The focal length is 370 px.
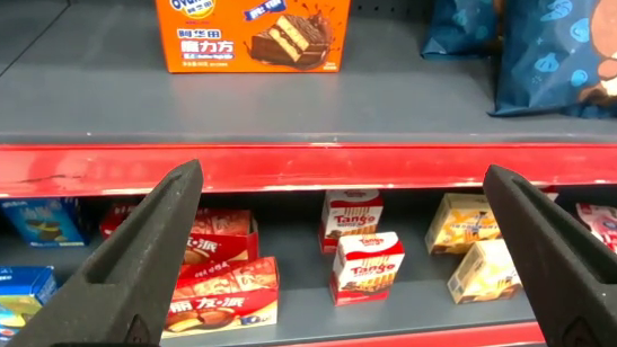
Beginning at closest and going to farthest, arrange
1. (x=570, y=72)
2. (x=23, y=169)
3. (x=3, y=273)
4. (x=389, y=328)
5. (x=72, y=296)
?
(x=72, y=296), (x=23, y=169), (x=570, y=72), (x=3, y=273), (x=389, y=328)

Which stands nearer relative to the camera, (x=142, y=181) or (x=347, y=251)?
(x=142, y=181)

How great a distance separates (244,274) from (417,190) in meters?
0.439

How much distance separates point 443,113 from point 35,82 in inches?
14.03

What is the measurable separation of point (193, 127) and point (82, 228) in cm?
48.4

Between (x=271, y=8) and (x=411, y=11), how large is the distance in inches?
10.13

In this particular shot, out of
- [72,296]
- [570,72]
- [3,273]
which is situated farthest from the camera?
[3,273]

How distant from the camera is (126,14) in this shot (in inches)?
17.28

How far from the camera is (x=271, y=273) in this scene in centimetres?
52.0

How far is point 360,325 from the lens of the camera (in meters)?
0.588

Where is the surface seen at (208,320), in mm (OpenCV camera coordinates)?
(-145, 214, 533)

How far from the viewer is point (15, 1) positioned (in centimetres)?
44.1

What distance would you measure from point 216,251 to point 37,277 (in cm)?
22.7

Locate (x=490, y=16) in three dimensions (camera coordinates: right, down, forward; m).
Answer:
(0.198, -0.172, 0.399)

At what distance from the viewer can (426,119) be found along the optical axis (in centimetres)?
32.5

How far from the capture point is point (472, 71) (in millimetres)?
411

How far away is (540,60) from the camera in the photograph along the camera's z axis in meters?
0.318

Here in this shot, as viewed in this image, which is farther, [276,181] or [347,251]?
[347,251]

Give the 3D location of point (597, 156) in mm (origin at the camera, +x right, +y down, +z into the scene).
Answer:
(266, -16, 329)

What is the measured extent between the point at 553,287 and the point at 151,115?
11.23 inches

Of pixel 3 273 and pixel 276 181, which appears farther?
pixel 3 273

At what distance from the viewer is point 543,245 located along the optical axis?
0.292ft

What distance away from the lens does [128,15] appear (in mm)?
437
